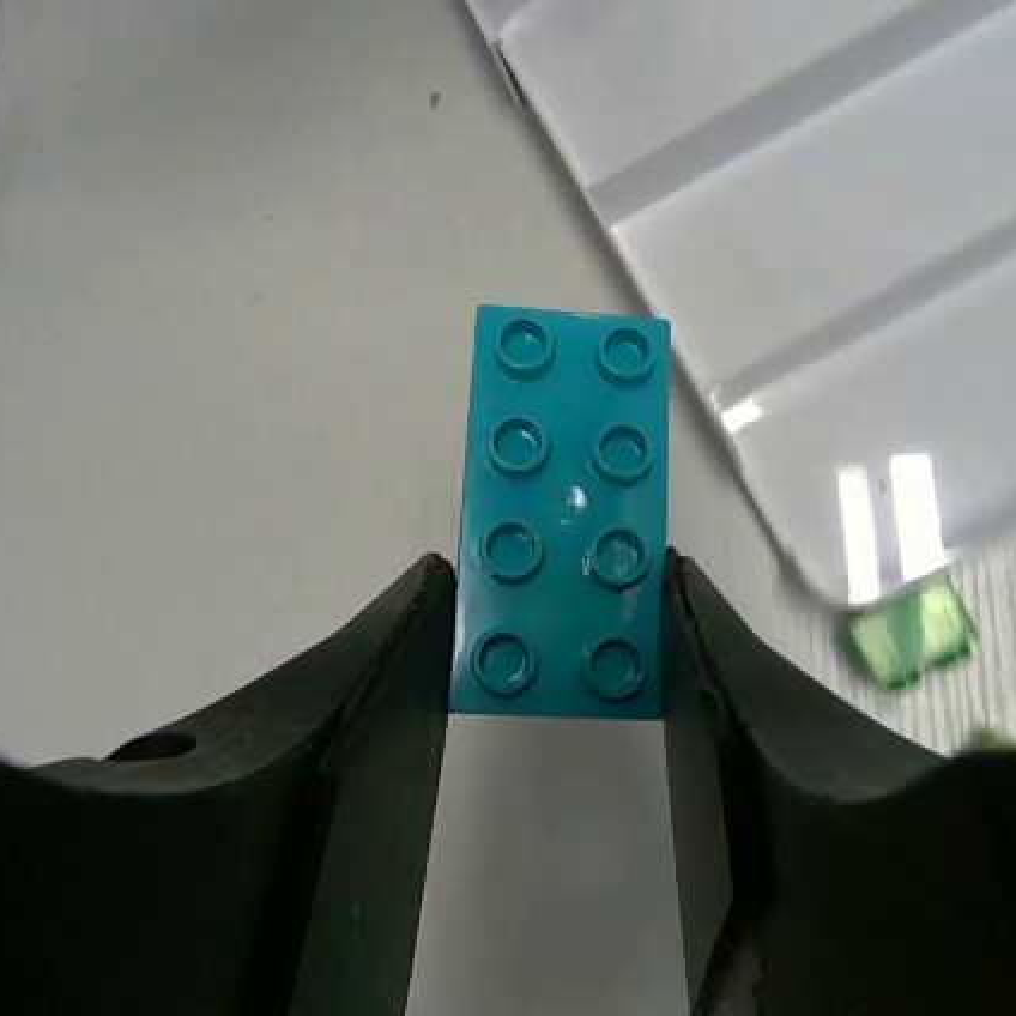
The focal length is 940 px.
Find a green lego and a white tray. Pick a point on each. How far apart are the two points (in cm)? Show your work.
Green lego: at (921, 633), depth ≈ 26.3 cm
White tray: at (978, 178), depth ≈ 31.6 cm
Gap across the image ≈ 15.0 cm
Depth gap = 31.6 - 26.3 = 5.3 cm
Straight-line distance = sqrt(gap across the image^2 + depth gap^2) = sqrt(15.0^2 + 5.3^2) = 15.9 cm
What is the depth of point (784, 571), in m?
0.303
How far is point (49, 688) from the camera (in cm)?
34.6
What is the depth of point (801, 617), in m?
0.299
